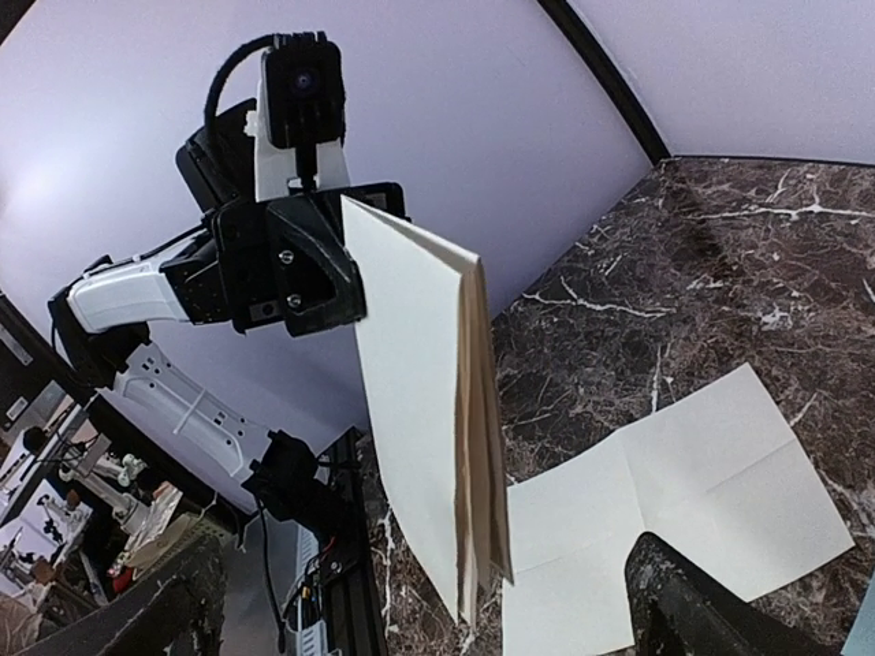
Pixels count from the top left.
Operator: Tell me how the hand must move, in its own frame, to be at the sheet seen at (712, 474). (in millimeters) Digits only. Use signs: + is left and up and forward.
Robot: -208, -131, 151
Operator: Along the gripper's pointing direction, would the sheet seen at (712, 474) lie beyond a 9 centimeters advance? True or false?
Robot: True.
